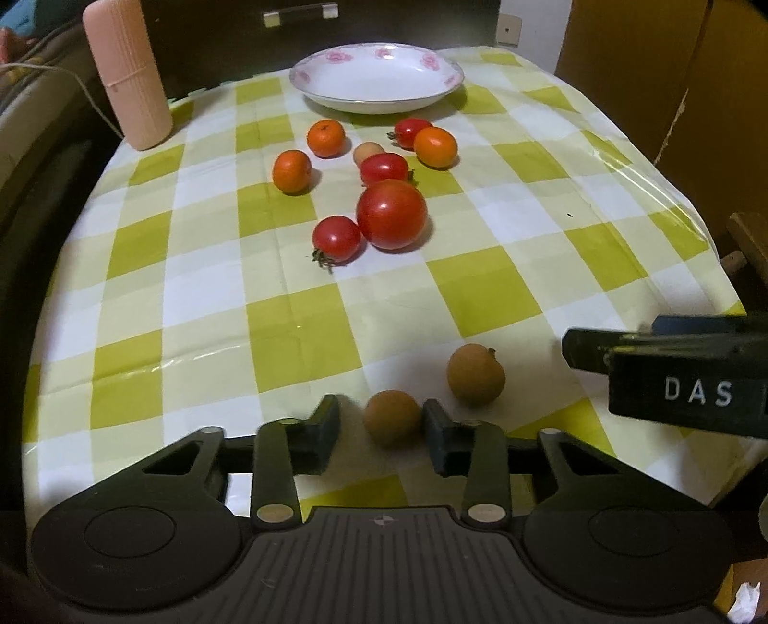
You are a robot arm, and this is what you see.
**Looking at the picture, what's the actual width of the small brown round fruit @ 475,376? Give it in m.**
0.026 meters.

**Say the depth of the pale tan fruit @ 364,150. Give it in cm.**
25.4 centimeters.

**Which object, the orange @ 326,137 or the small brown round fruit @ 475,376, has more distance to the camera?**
The orange.

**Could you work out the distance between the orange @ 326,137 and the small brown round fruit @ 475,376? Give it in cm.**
21.9 centimeters.

